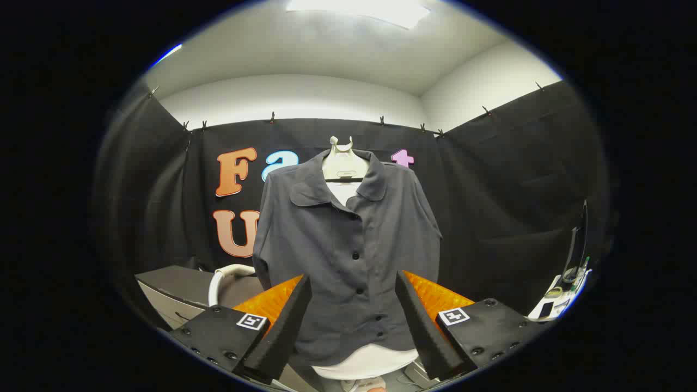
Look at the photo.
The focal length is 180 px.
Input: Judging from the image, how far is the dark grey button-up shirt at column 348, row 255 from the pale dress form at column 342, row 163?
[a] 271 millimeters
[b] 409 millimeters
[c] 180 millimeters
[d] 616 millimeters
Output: a
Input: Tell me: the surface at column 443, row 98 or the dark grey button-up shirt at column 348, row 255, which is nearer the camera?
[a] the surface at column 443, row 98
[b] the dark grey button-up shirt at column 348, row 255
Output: b
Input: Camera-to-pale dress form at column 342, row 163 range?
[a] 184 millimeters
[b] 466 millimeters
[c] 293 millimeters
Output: b
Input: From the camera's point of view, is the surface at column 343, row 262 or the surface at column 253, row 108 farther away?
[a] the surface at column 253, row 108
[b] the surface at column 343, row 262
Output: a
